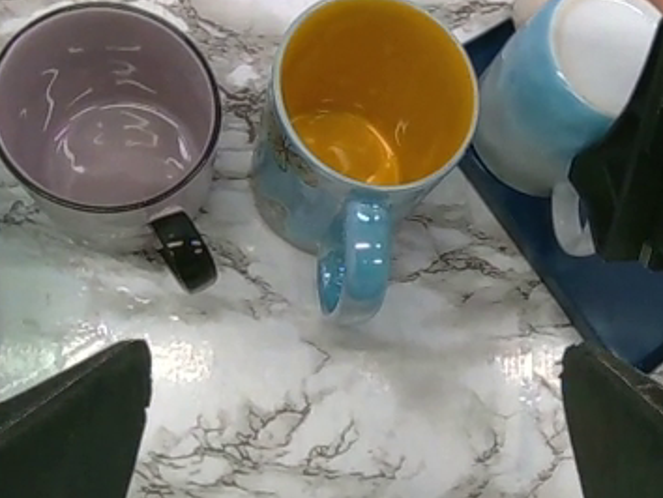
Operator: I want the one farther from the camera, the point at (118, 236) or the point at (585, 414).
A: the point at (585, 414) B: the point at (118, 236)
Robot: B
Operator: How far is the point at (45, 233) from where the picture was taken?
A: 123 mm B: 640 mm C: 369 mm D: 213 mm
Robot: C
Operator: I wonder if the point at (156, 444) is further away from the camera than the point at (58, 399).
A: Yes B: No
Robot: A
